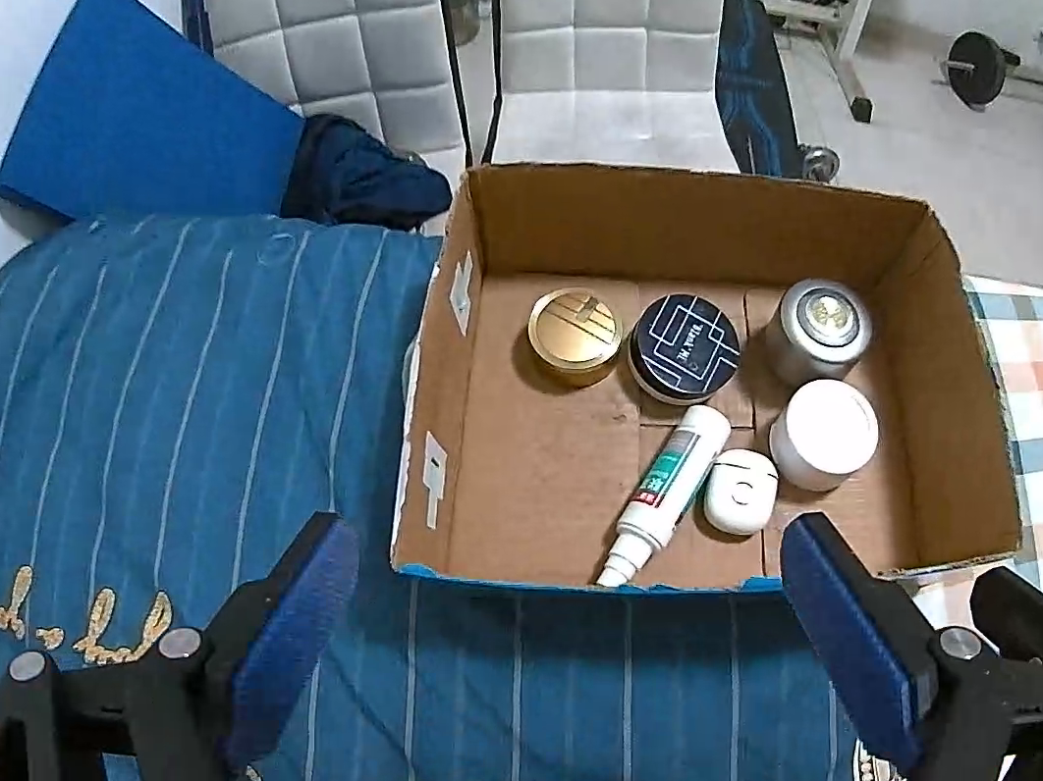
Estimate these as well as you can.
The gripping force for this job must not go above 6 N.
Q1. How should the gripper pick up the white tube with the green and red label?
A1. Grip it gently across its middle so that it isn't squeezed hard, and lift it straight up.

Q2. Which is farther out, the gold tin at [575, 333] or the white tube at [666, 492]?
A2. The gold tin

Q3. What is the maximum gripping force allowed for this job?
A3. The maximum gripping force allowed is 6 N.

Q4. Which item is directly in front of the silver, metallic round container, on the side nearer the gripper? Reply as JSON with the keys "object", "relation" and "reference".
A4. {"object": "white round container", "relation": "in front of", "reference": "silver round container"}

Q5. I need the width of the gold tin at [575, 333].
A5. Approx. 6.0 cm

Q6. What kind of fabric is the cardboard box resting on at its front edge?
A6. The front of the box rests on a blue striped fabric.

